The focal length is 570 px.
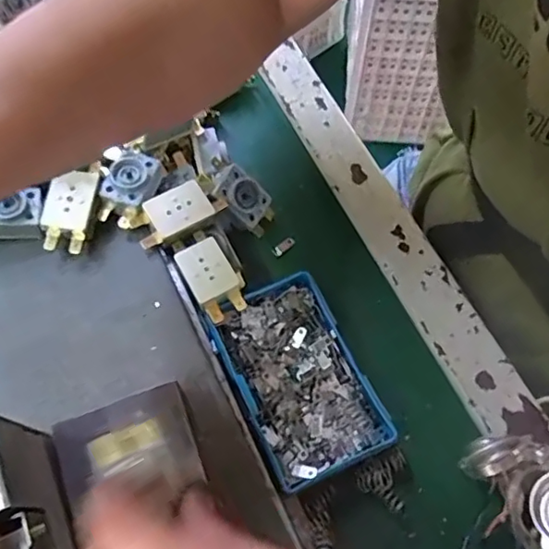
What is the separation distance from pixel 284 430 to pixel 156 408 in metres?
0.079

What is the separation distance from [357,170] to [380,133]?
0.876m

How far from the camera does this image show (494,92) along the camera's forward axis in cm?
31.5

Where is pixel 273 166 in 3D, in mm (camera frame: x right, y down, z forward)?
(-1, -78, 411)

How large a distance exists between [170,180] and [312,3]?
142 millimetres

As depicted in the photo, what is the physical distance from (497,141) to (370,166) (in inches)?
4.00

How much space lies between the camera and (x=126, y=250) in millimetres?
351

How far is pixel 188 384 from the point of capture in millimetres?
321

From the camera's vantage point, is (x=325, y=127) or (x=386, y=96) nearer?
(x=325, y=127)

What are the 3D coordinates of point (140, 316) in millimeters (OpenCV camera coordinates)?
(-80, 25, 340)

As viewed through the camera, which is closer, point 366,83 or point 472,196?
point 472,196

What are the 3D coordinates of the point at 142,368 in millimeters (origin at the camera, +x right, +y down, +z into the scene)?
(-75, 54, 324)

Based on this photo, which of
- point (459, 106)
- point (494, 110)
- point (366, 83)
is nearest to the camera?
point (494, 110)

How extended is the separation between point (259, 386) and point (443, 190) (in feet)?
0.682

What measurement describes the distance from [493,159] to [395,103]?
2.863 feet

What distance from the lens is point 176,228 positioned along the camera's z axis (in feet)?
1.141

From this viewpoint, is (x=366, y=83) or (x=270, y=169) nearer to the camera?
(x=270, y=169)

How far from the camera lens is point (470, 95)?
1.103 ft

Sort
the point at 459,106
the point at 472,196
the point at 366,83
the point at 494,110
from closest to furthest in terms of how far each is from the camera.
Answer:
the point at 494,110
the point at 459,106
the point at 472,196
the point at 366,83

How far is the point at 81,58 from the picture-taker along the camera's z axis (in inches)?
7.81

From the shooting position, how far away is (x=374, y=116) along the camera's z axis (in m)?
1.194

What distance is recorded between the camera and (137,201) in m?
0.350

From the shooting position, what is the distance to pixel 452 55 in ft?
1.090
